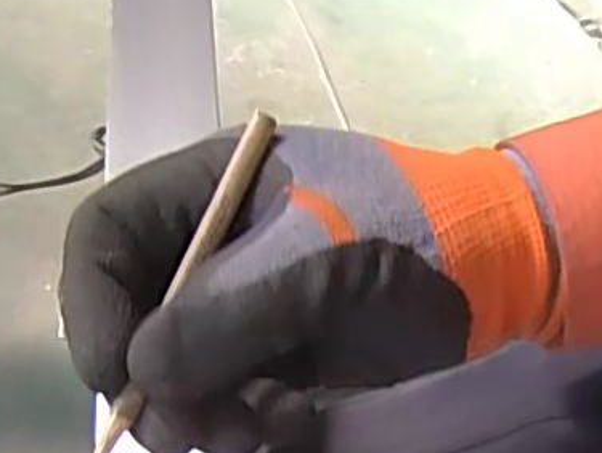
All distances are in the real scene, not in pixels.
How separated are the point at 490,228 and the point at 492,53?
55.14 inches

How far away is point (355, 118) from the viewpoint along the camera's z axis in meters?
1.500

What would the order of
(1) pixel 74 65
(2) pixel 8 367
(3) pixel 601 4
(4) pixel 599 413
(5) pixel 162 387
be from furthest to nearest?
(3) pixel 601 4 > (1) pixel 74 65 > (2) pixel 8 367 > (4) pixel 599 413 > (5) pixel 162 387

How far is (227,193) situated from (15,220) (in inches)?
41.92

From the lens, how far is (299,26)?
159.5cm

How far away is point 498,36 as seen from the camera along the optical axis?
5.413 feet

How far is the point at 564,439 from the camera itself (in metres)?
0.366

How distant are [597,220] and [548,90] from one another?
4.237 feet

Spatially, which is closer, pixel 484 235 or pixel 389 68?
pixel 484 235

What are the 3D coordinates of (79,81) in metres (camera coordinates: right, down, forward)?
(-0.330, -0.217, 1.476)

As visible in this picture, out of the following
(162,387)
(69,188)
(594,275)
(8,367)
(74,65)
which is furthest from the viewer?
(74,65)

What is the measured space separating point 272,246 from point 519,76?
138.0cm

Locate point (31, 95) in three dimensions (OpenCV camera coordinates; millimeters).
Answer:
(-398, -194, 1458)

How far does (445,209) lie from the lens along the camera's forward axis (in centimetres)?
26.1

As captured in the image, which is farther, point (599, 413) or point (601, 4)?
point (601, 4)

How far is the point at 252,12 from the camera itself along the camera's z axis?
1.578 metres

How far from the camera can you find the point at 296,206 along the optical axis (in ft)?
0.822

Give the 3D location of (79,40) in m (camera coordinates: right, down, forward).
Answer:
(-0.333, -0.280, 1.494)

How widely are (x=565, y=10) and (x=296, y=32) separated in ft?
1.458

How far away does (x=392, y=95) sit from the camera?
58.47 inches

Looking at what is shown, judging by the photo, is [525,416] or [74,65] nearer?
[525,416]

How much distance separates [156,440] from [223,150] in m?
0.081

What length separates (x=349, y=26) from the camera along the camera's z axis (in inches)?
66.09
